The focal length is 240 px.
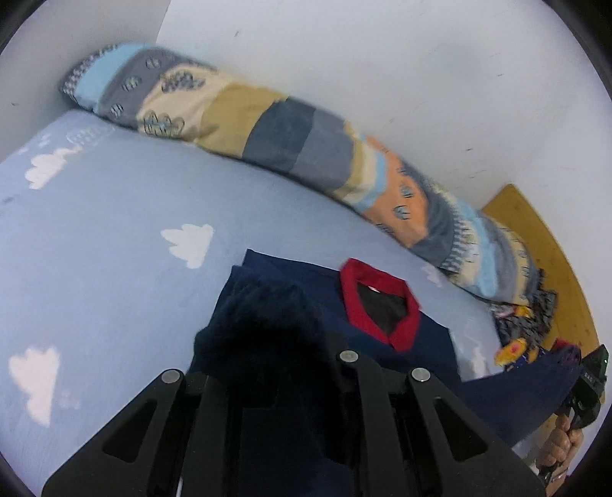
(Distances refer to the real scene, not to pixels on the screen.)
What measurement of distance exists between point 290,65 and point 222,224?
29.18 inches

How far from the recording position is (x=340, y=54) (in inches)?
25.10

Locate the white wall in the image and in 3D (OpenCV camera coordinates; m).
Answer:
(382, 57), at (0.336, -0.733, 0.625)

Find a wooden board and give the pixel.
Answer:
[536, 237]

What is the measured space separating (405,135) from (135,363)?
1134 mm

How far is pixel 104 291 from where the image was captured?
0.205 meters

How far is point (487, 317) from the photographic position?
58.7 cm

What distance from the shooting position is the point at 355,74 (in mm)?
697

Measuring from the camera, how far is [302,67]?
0.690m

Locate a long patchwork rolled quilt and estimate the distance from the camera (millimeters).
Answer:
(306, 145), 435 millimeters

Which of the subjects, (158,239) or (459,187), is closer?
(158,239)

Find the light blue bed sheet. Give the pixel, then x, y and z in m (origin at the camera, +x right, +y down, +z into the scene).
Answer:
(114, 237), at (-0.242, -0.016, 0.249)

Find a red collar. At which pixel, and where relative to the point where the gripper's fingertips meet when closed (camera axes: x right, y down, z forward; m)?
(377, 301), offset (0.139, 0.053, 0.241)

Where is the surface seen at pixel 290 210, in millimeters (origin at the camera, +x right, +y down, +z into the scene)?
(-8, -77, 452)

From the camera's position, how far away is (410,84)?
68.8cm

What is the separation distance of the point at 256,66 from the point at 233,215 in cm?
71.7

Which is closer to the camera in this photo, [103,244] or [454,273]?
[103,244]

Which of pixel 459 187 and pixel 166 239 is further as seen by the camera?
pixel 459 187

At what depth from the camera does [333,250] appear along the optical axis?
0.435m

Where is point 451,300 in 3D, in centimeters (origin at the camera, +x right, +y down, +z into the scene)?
(43.3, 13.9, 53.4)

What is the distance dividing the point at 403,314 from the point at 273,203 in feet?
1.037

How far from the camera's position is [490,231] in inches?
27.30
